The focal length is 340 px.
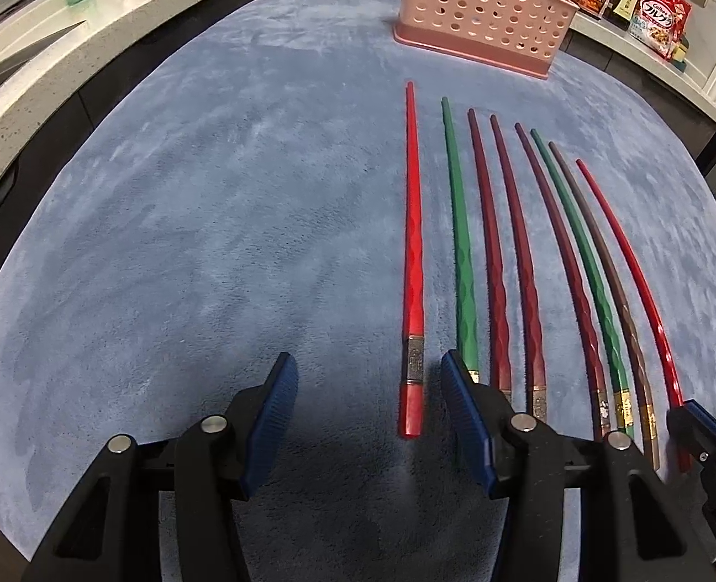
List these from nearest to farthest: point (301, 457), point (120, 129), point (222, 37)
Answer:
point (301, 457) < point (120, 129) < point (222, 37)

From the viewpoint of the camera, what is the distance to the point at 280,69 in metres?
0.23

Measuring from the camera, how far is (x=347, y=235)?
0.511 feet

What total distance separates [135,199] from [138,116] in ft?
0.32

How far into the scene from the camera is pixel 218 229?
151mm

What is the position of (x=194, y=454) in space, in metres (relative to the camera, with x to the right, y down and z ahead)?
(-0.038, 0.038, 0.066)

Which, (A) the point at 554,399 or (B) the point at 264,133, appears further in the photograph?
(B) the point at 264,133

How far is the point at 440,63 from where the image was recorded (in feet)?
0.86

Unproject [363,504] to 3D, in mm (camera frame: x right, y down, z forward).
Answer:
(2, 78, 106)

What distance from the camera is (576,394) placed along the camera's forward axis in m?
0.13

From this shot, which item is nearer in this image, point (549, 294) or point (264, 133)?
point (549, 294)

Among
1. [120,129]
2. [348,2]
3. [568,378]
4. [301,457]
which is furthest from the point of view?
[348,2]

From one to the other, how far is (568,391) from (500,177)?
5.19 inches

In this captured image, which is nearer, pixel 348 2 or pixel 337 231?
pixel 337 231

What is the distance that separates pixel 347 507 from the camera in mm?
105

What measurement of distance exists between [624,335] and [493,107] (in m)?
0.20

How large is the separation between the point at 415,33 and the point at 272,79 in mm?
167

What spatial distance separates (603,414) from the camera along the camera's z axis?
0.399ft

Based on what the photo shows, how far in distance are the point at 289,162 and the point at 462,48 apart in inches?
9.86

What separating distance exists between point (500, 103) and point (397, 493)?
28.7cm

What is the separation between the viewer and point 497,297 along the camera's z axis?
5.78 inches

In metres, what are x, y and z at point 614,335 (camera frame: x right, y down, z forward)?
(0.135, 0.026, 0.142)

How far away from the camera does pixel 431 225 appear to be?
16.4 centimetres
